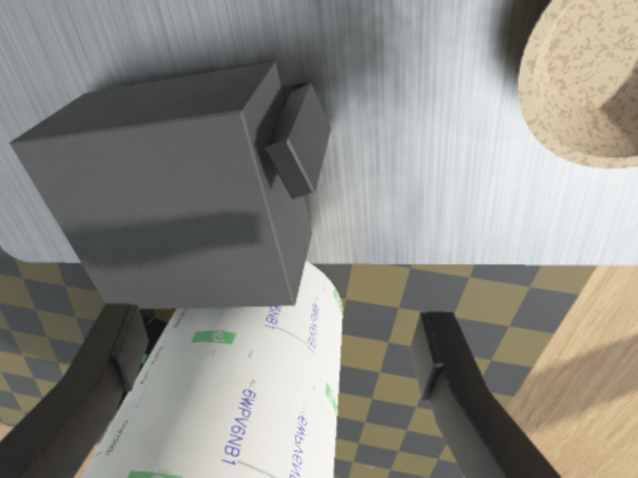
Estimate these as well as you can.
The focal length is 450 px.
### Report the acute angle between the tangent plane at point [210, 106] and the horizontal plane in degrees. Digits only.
90

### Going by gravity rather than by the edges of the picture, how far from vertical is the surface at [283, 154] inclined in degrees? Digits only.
89

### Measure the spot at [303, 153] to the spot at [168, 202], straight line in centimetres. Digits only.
5.6

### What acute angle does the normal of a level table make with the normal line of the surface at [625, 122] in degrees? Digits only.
63

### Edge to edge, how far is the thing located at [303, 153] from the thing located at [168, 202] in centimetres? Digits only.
0.4

